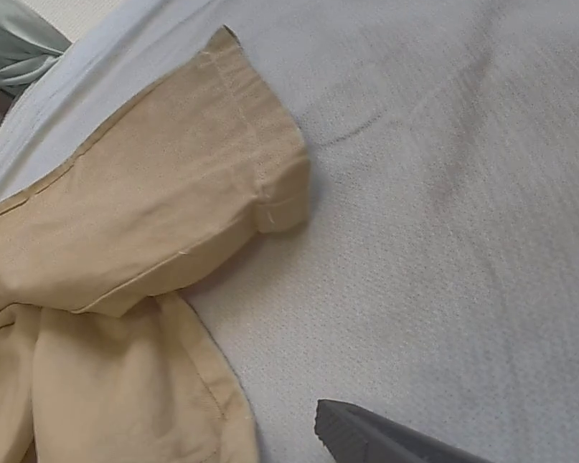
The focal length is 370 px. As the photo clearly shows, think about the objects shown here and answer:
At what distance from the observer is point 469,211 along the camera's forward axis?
0.411 ft

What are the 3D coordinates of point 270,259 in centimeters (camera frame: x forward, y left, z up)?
(15.5, 0.7, -1.1)

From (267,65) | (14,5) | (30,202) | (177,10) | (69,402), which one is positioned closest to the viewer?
(69,402)

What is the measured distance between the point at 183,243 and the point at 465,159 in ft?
0.352

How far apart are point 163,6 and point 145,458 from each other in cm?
58.0

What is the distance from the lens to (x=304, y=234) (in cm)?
15.4

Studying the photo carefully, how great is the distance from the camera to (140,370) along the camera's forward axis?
0.135m

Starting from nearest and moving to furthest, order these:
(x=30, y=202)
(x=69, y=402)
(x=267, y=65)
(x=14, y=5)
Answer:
(x=69, y=402)
(x=267, y=65)
(x=30, y=202)
(x=14, y=5)

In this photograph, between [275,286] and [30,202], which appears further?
[30,202]

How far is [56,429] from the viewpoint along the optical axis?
0.114 m

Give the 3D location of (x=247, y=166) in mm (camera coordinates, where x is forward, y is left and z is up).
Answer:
(151, 16, 26)

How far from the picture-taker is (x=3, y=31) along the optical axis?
0.855 m

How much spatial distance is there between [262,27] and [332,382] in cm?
25.3

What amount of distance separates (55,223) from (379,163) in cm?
17.0

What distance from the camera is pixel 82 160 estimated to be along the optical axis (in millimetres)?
329

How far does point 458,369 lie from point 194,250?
9.5 centimetres

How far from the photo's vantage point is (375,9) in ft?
0.678

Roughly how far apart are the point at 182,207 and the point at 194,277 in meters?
0.029

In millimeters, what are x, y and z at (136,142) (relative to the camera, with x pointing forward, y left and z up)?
(281, 121, 74)

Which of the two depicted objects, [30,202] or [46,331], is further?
[30,202]

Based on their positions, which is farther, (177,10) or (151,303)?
(177,10)

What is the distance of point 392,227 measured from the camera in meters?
0.137

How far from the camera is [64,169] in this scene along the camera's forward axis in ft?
1.137
